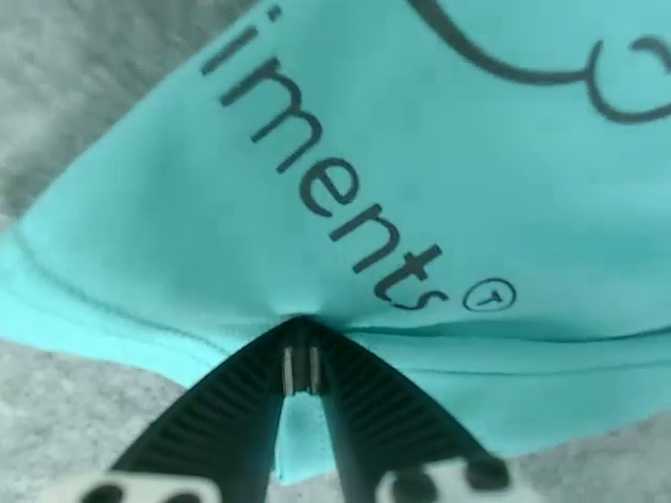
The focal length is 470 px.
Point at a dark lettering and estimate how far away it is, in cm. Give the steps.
Pixel: (318, 173)
Endpoints: (310, 168), (346, 203)
Apparent size = sqrt((346 - 310)^2 + (203 - 168)^2) = 50 px
Physical size ≈ 1.1 cm
Distance from the camera = focal length * physical size / apparent size = 470 * 1.1 / 50 = 10.3 cm
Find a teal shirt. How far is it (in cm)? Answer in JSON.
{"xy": [434, 177], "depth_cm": 10.3}
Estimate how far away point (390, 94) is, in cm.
9.7
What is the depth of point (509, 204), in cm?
10.6
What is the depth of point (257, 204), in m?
0.104
